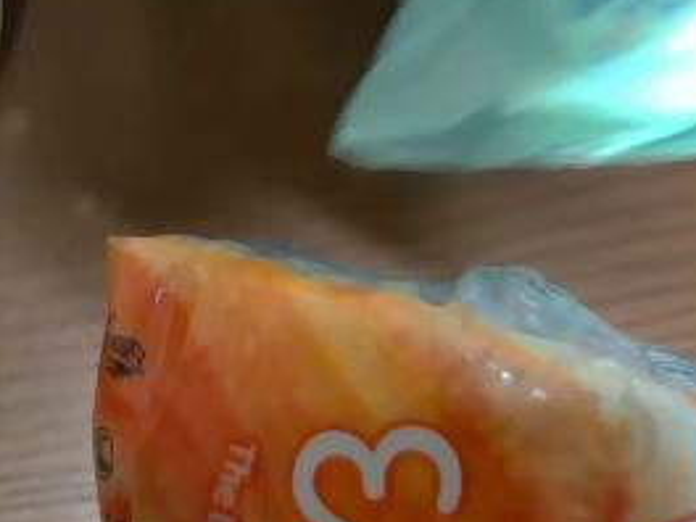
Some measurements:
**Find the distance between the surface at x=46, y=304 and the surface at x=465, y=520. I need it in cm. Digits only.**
11.1

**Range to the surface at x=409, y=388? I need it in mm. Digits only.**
65

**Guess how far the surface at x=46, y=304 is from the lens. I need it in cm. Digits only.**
15.4

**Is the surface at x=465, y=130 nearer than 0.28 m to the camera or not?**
yes

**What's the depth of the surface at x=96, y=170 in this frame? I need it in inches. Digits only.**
6.0

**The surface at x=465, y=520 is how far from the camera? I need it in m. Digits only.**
0.064

